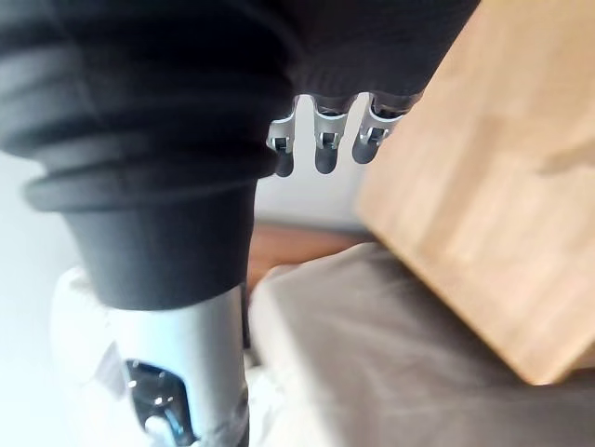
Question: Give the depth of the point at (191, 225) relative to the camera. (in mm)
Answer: The depth is 51 millimetres.

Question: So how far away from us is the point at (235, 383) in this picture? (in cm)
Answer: 6.7 centimetres from the camera.

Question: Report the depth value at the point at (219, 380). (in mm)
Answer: Looks like 63 millimetres.

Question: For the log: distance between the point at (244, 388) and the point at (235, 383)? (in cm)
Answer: About 0.6 centimetres apart.

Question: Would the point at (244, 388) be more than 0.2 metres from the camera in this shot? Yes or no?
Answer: No

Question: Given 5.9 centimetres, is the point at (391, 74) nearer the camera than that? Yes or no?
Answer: No

